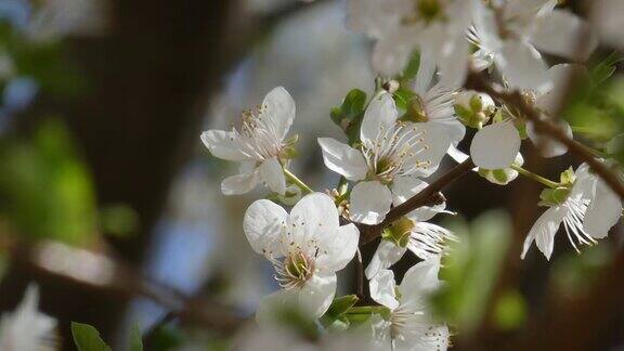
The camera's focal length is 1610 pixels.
Prompt: Which is farther out, the open blossom facing camera at pixel <384, 157> or the white petal at pixel <563, 35>? Reply in plain English.
Response: Of the open blossom facing camera at pixel <384, 157> and the white petal at pixel <563, 35>, the one sitting further away is the open blossom facing camera.

Prompt: Hey, how wide's the flower center at pixel <395, 152>? Reply in plain English.
Response: The width of the flower center at pixel <395, 152> is 0.5 inches.

Prompt: From the white petal at pixel <563, 35>, how far is the flower center at pixel <395, 152>? Reply in plain English.
Response: distance from the white petal at pixel <563, 35> to the flower center at pixel <395, 152> is roughly 2.4 inches

Prompt: If I'm looking through this camera, how far away is the flower center at pixel <395, 152>? Reply in plain English.
Response: The z-distance from the camera to the flower center at pixel <395, 152> is 11.7 inches.

